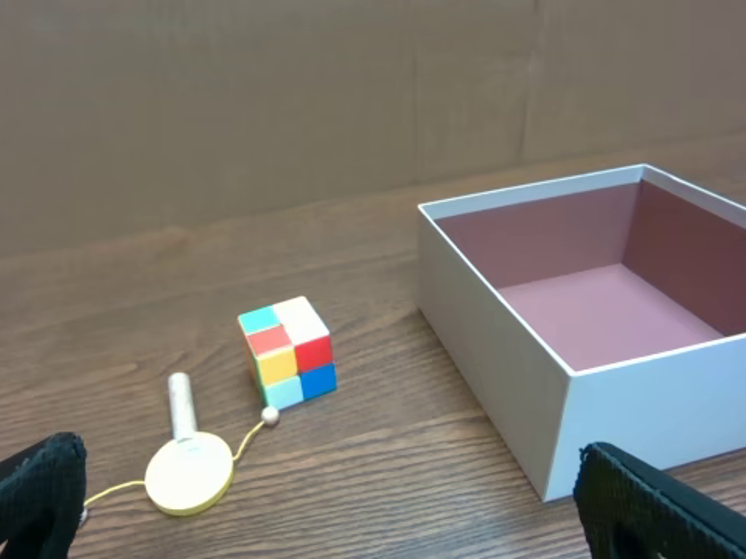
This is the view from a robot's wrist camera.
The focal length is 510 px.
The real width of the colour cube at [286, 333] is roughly 5.1 centimetres.
